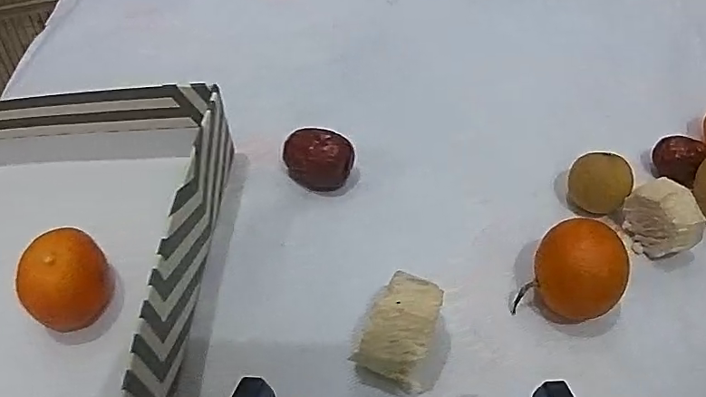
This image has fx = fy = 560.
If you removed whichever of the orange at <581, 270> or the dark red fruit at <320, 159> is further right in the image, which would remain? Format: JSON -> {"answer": "the dark red fruit"}
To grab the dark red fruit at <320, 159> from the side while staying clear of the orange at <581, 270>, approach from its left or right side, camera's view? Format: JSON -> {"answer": "left"}
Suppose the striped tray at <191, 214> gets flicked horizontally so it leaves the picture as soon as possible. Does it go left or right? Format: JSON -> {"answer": "left"}
